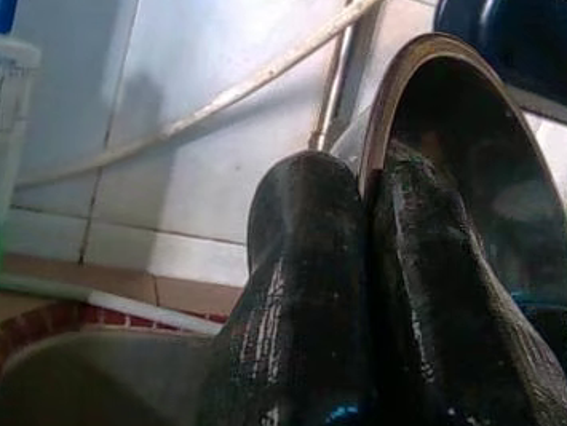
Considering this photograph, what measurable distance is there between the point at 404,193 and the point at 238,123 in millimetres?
441

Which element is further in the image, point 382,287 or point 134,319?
point 134,319

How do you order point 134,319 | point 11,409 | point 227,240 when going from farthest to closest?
point 227,240 → point 134,319 → point 11,409

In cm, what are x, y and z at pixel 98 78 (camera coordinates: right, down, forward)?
(-13.8, -10.0, 48.0)

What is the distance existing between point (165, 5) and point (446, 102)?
33.3 cm

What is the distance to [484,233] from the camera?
9.10 inches

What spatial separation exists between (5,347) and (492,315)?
1.214ft

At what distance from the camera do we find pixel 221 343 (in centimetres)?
6.9

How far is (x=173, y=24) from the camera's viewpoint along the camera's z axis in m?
0.484

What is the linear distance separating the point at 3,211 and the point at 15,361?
0.104 metres

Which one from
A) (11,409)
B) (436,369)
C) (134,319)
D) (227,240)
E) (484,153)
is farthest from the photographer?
(227,240)

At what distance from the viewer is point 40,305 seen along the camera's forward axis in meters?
0.431

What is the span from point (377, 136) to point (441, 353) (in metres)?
0.053

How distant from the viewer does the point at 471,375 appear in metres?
0.060

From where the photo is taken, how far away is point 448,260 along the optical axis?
71 millimetres

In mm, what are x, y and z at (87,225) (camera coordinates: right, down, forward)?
(-152, 9, 507)

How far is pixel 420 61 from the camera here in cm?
15.5

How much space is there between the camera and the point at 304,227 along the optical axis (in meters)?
0.077

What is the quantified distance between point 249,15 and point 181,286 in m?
0.221

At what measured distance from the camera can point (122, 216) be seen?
51.2 centimetres

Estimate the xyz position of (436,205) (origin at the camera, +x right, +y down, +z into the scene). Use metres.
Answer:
(0.020, -0.001, 0.083)

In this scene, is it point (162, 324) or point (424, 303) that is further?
point (162, 324)

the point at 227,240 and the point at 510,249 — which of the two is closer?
the point at 510,249
